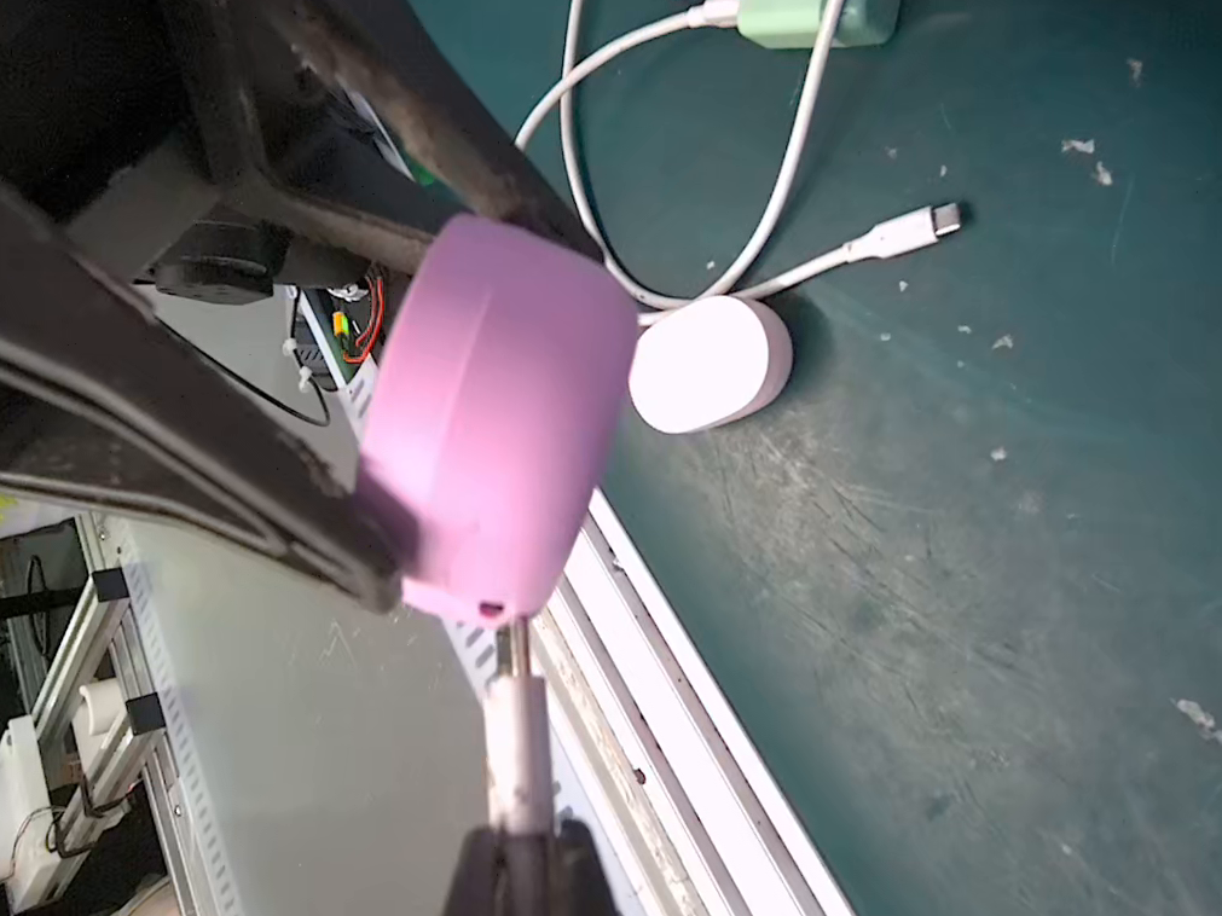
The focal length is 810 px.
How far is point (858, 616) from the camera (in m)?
0.28
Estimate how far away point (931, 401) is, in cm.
26.0
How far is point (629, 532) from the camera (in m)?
0.35
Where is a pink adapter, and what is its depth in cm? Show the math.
Location: (514, 336)
Edge pixels: (375, 391), (606, 460)
Span in the image = sqrt((606 - 375)^2 + (460 - 391)^2) = 241 px
Real span ≈ 2.6 cm
Depth = focal length * real span / span in the image = 810 * 2.6 / 241 = 8.7 cm
